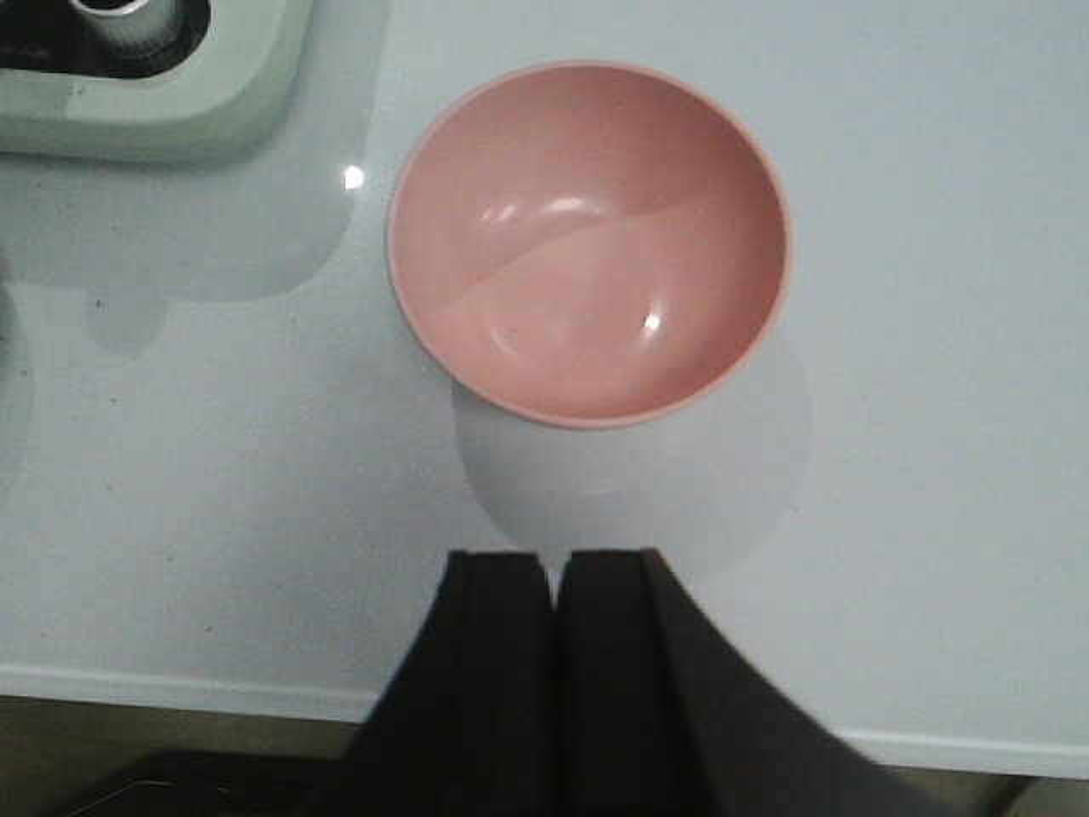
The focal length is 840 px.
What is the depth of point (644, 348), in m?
0.312
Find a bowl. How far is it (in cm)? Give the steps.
Pixel: (587, 247)
Edges: (387, 245), (788, 245)
Size in the image = 788 - 387 = 401 px
True size ≈ 14.0 cm
Distance from the camera = focal length · true size / size in the image = 840 · 14.0 / 401 = 29.3 cm
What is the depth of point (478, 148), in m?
0.308
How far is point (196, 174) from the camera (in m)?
0.351
